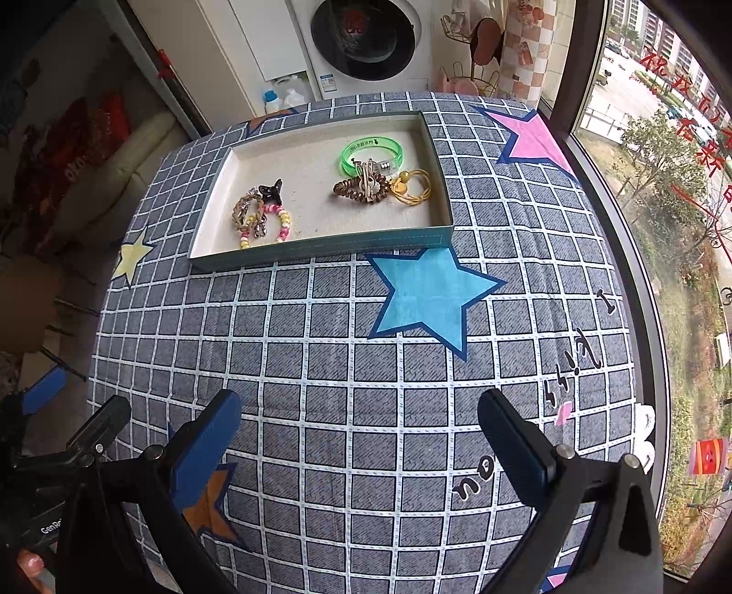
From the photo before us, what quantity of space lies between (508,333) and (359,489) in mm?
189

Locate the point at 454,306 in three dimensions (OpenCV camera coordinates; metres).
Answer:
(0.088, -0.005, 0.246)

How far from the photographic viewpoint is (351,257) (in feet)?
0.918

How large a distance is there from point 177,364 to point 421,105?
1.658ft

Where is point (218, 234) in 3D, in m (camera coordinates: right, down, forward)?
(-0.179, -0.101, 0.324)

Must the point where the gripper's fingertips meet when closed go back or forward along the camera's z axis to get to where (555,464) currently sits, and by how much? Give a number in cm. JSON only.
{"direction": "back", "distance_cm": 7.0}

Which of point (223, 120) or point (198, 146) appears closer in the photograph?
point (198, 146)

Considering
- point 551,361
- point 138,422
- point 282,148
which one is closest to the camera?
point 551,361

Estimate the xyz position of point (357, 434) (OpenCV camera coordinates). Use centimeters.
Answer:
(0.0, 10.3, 22.2)

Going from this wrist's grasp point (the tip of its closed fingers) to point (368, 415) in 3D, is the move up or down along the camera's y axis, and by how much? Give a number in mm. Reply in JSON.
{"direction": "down", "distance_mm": 51}

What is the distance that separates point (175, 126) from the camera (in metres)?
0.924

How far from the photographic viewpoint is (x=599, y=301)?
0.218m

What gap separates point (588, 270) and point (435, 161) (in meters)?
0.211

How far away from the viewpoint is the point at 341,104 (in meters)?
0.383

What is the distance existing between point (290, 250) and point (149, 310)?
9.11 inches

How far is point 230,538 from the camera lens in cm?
20.1

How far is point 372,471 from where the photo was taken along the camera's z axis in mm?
211

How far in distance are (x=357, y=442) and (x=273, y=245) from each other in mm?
196

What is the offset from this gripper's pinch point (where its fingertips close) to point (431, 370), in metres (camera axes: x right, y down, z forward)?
(0.062, 0.014, 0.102)

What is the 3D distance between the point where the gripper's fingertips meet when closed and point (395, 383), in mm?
111

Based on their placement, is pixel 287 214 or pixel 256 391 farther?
pixel 287 214

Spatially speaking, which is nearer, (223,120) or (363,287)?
(363,287)

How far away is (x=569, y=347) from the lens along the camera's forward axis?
211 mm

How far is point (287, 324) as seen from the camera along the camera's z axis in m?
0.267

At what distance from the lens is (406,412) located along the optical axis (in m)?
0.223

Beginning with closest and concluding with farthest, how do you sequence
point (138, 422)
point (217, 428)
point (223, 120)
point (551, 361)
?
point (217, 428) → point (551, 361) → point (138, 422) → point (223, 120)

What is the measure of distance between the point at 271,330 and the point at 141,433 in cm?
23.5
